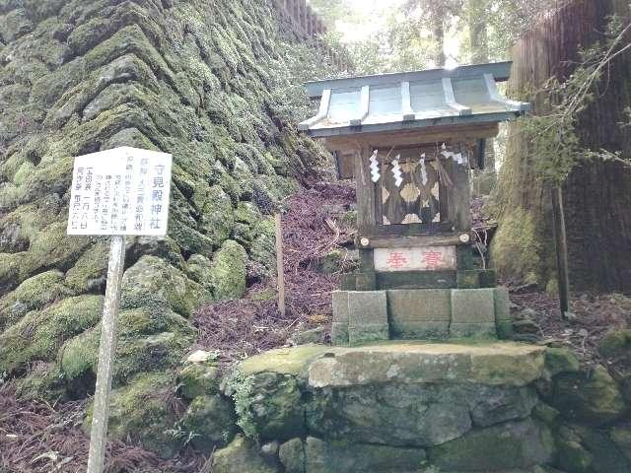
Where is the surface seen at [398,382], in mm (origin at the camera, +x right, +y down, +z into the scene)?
(652, 1146, 3945)

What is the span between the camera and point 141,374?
4543mm

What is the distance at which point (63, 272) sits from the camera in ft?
18.2

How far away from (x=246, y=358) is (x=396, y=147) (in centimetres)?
249

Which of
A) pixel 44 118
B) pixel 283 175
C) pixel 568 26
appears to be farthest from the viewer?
pixel 283 175

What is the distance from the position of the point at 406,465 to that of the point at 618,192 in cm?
380

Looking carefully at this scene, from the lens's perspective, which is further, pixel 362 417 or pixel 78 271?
pixel 78 271

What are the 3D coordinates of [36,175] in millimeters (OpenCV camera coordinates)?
(-3506, -763, 6348)

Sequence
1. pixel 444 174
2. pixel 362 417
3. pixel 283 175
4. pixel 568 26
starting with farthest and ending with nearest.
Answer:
pixel 283 175 → pixel 568 26 → pixel 444 174 → pixel 362 417

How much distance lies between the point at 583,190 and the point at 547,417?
9.31 feet

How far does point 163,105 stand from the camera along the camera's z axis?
6.63 metres

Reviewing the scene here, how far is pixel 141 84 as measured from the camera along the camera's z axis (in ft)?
21.5

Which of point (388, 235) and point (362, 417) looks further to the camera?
point (388, 235)

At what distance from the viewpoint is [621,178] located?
5.50 metres

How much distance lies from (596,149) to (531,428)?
3348 mm

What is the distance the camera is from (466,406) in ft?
12.8

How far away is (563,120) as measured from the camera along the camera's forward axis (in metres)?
4.84

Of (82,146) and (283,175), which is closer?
(82,146)

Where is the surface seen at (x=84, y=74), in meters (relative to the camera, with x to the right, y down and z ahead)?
(-3.22, -2.26, 7.02)

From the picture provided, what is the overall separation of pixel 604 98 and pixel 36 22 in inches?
335

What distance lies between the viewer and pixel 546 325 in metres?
4.84

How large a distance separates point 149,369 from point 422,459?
2.49 metres

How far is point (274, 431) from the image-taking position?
402cm
